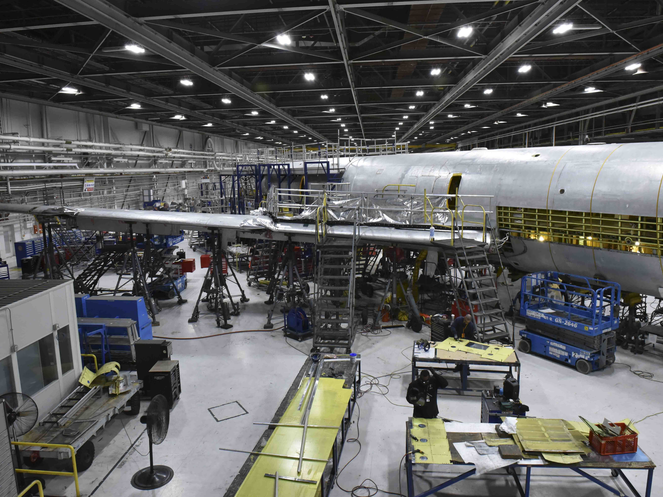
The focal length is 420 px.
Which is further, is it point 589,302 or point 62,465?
point 589,302

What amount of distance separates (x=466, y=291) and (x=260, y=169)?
15684mm

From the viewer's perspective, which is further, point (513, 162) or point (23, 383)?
point (513, 162)

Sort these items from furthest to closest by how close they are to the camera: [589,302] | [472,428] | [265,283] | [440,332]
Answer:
[265,283] → [589,302] → [440,332] → [472,428]

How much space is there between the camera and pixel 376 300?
18.4m

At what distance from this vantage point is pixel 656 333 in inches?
502

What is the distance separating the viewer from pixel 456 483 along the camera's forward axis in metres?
7.65

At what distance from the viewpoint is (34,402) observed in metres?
7.52

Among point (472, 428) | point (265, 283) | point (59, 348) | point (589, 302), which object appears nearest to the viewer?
point (472, 428)

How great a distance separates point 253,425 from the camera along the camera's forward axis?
9.52 metres

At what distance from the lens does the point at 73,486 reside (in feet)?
24.8

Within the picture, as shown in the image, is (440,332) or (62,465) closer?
(62,465)

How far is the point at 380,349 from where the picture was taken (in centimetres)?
1340

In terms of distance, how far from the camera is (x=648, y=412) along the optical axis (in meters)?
9.74

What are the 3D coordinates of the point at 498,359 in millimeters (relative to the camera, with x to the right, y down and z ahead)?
(3870, 2574, 9837)

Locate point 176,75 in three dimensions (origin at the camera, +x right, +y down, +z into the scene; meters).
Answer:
(-6.92, -7.69, 18.71)

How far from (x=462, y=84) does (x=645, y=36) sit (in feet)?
21.1

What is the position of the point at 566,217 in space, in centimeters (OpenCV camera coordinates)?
(704, -93, 1275)

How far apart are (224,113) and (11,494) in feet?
88.9

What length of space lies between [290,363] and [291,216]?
6.32 metres

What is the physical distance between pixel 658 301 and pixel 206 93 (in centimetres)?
2208

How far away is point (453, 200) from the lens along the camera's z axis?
1564 centimetres

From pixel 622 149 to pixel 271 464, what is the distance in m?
12.6
